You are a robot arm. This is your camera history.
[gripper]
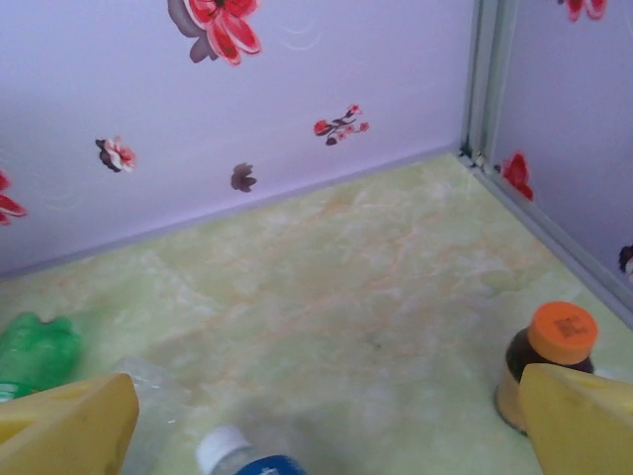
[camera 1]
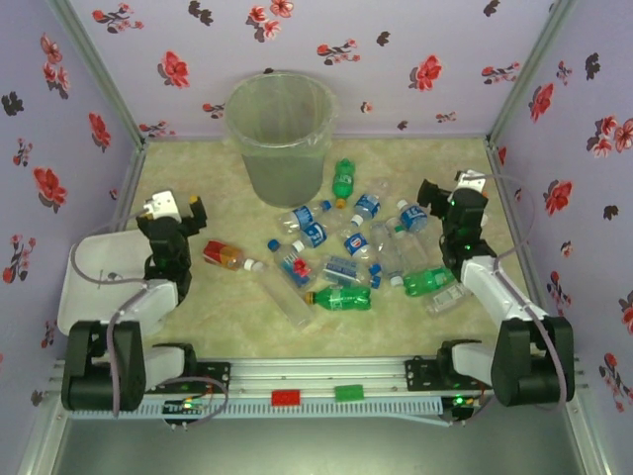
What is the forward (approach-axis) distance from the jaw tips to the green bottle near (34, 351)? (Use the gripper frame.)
Along the tool axis, the green bottle near (34, 351) sits beyond the tool tip by 17.2 cm.
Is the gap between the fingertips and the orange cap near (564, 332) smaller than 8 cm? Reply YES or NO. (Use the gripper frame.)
NO
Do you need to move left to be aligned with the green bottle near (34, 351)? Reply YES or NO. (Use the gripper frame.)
YES
